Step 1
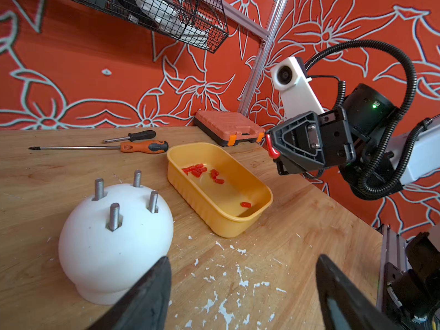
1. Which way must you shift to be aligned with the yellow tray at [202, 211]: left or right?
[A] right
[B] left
B
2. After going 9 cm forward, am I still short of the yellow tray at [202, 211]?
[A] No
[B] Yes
B
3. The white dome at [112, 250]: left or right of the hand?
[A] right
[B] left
B
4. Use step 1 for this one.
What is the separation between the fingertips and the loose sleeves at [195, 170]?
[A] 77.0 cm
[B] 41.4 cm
B
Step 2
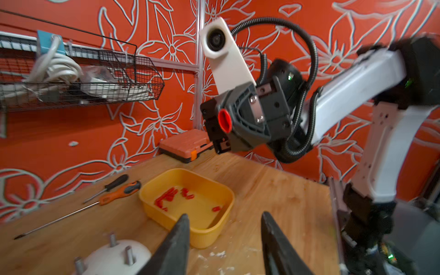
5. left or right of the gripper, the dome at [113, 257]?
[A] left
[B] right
A
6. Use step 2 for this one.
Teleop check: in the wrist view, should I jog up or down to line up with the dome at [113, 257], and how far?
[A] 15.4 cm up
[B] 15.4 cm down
B
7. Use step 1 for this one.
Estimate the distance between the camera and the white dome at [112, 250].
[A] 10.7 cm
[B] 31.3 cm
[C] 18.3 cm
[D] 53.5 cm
C
